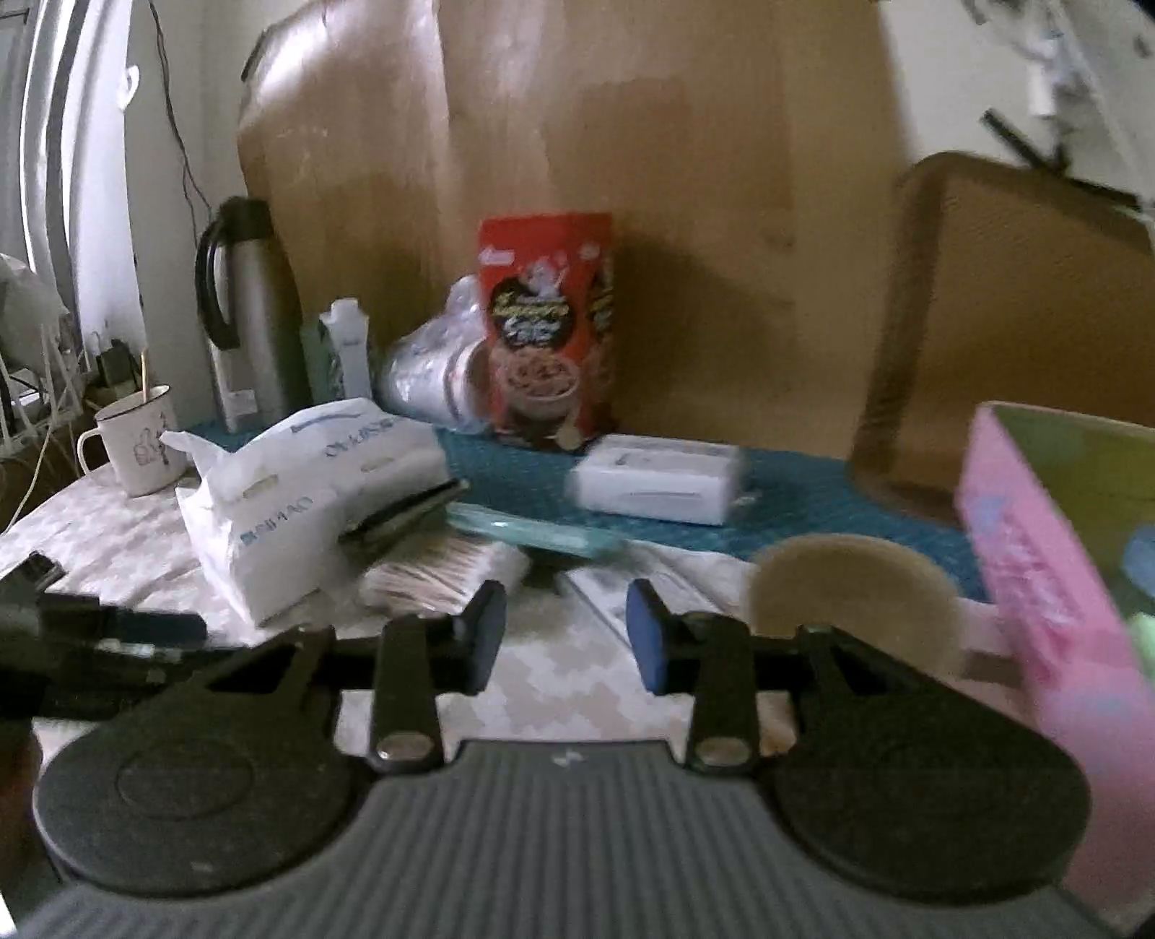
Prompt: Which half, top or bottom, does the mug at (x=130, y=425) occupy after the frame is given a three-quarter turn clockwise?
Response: Bottom.

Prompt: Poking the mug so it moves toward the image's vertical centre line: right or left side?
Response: Left.

